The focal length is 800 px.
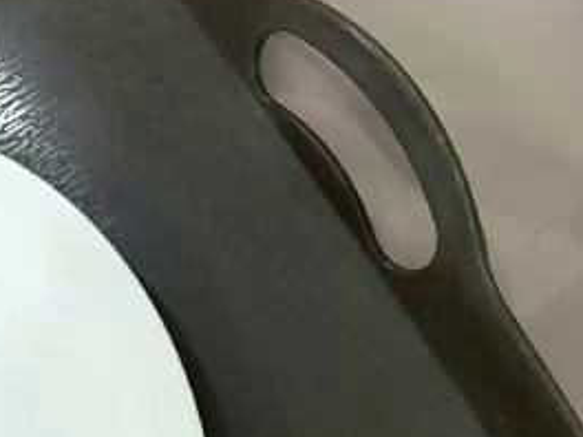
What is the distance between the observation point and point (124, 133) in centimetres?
25.3

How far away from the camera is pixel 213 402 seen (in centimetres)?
23.2

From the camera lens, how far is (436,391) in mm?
230

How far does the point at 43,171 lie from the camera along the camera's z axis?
0.825 feet

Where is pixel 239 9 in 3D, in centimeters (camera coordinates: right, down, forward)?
(-1.5, -6.6, 24.7)

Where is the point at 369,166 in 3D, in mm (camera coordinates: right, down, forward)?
(25, -17, 252)

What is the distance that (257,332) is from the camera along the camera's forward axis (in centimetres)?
23.6

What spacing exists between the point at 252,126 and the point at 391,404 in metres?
0.095

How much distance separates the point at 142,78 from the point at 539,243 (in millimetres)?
137

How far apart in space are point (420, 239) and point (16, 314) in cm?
12.4

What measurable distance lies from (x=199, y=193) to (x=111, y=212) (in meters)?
0.029

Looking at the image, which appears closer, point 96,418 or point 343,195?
point 96,418

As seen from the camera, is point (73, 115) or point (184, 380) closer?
point (184, 380)

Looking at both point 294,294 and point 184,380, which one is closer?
point 184,380

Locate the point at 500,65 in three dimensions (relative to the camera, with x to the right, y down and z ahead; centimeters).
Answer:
(7.0, -5.2, 26.0)

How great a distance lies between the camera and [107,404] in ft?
0.703

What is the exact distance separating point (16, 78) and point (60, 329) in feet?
0.311

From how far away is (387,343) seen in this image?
234 mm

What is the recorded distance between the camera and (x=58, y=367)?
0.716ft

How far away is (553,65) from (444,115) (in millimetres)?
44

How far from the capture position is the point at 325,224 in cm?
24.3
